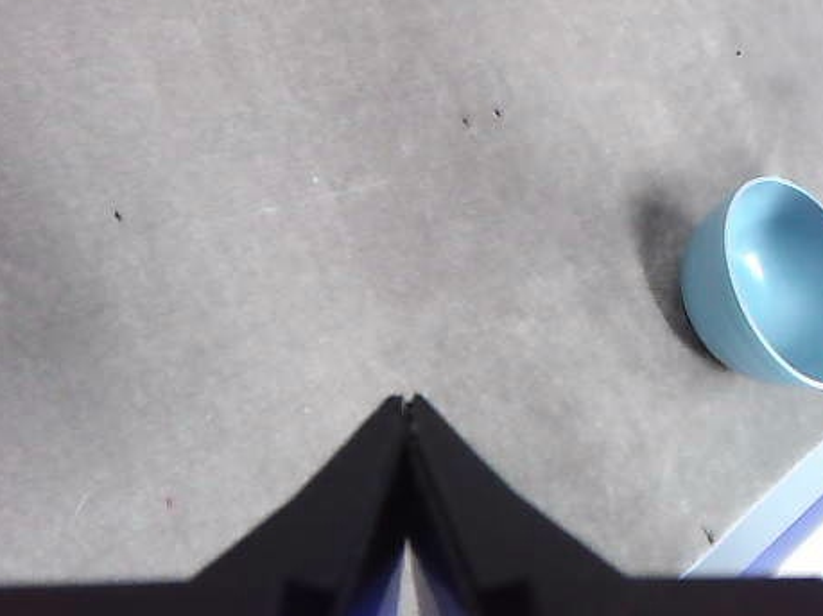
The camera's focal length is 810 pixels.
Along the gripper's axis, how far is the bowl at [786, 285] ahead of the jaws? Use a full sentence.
Ignoring sideways offset, the bowl is ahead of the fingertips along the tool axis by 358 mm.

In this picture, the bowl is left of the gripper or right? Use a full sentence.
To grasp the bowl, the jaws have to slide right.

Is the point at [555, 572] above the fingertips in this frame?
No.

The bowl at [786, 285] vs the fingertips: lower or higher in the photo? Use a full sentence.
The bowl at [786, 285] is higher in the photo.

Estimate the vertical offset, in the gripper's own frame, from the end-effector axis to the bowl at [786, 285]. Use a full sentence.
The TCP, moving up or down in gripper coordinates to center on the bowl at [786, 285], needs to go 119 mm down.

